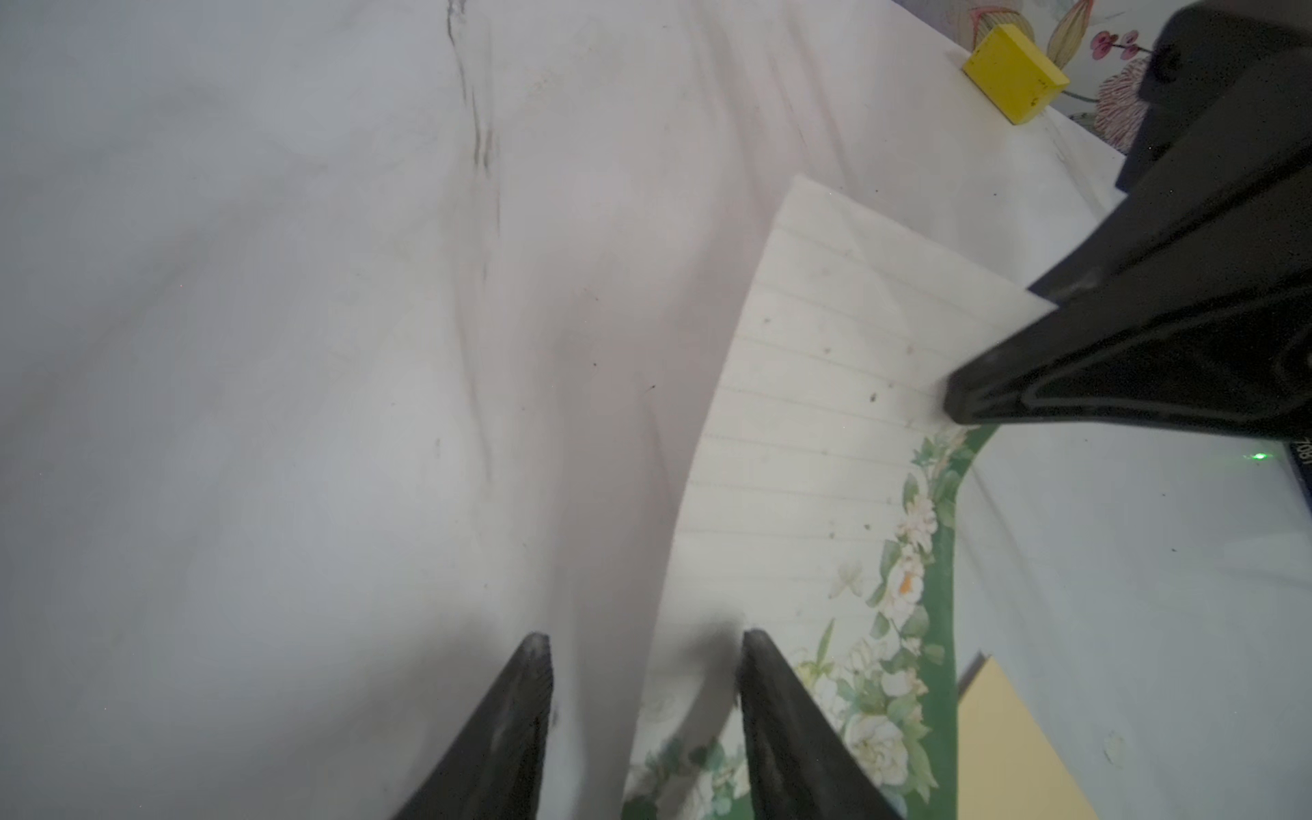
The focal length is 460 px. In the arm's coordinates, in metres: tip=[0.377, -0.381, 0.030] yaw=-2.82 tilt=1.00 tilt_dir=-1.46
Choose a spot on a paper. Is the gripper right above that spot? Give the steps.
Paper: pixel (816, 425)
Going straight down, the gripper lands at: (625, 660)
Error right in the image ≈ 0.029 m
Error up in the image ≈ 0.042 m
Image right, in the arm's axes = (cos(yaw), sin(yaw)) = (cos(-2.82), sin(-2.82)) = (-0.949, -0.316)
Image up, in the arm's axes = (-sin(yaw), cos(yaw)) = (0.316, -0.949)
Move = error right × image right + error up × image up = 0.029 × (-0.949, -0.316) + 0.042 × (0.316, -0.949) = (-0.014, -0.049) m
New position = tip + move = (0.377, -0.381) + (-0.014, -0.049) = (0.363, -0.430) m
Distance to move = √((-0.014)² + (-0.049)²) = 0.051 m
Lined up (within 0.02 m)? 0.051 ≥ 0.02, so no
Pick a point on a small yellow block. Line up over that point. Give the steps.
Small yellow block: pixel (1015, 70)
Going straight down, the gripper lands at: (625, 660)
Error right in the image ≈ 0.276 m
Error up in the image ≈ 0.352 m
Image right, in the arm's axes = (cos(yaw), sin(yaw)) = (cos(-2.82), sin(-2.82)) = (-0.949, -0.316)
Image up, in the arm's axes = (-sin(yaw), cos(yaw)) = (0.316, -0.949)
Move = error right × image right + error up × image up = 0.276 × (-0.949, -0.316) + 0.352 × (0.316, -0.949) = (-0.151, -0.421) m
New position = tip + move = (0.377, -0.381) + (-0.151, -0.421) = (0.226, -0.802) m
Distance to move = √((-0.151)² + (-0.421)²) = 0.447 m
Lined up before the move (within 0.02 m)? 0.447 ≥ 0.02, so no
